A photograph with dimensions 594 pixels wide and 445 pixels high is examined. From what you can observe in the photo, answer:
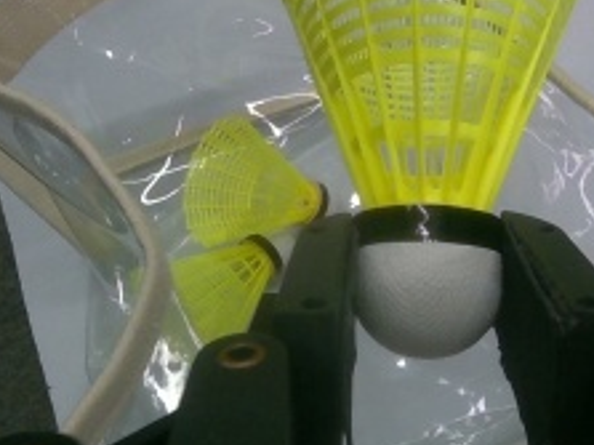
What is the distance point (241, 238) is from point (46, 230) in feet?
0.37

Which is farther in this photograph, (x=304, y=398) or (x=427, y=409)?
(x=427, y=409)

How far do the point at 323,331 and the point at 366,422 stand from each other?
25.3cm

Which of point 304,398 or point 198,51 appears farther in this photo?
point 198,51

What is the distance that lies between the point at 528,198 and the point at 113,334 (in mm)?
256

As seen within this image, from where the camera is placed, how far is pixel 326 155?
0.36 m

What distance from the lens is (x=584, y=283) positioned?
0.08 metres

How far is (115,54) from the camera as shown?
0.38 m

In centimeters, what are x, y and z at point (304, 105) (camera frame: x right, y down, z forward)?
(0.6, -7.3, 36.5)

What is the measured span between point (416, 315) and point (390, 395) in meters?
0.23

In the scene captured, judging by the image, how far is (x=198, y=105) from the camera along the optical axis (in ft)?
1.21

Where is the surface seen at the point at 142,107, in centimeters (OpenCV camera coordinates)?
(-9.2, -7.0, 36.6)

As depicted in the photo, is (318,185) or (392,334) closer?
(392,334)

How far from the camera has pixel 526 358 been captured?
0.272 feet

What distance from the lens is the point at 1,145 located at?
0.820ft

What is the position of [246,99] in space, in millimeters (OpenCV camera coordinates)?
(-30, -76, 368)

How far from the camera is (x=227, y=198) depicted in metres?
0.30

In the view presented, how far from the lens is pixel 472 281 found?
9.2 centimetres

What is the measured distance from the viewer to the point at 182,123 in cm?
36.3

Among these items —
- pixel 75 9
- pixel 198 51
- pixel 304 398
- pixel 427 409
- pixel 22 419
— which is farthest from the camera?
pixel 22 419

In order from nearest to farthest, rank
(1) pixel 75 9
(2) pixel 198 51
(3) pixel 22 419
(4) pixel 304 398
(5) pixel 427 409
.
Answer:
(4) pixel 304 398 → (1) pixel 75 9 → (5) pixel 427 409 → (2) pixel 198 51 → (3) pixel 22 419

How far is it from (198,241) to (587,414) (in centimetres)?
24.2
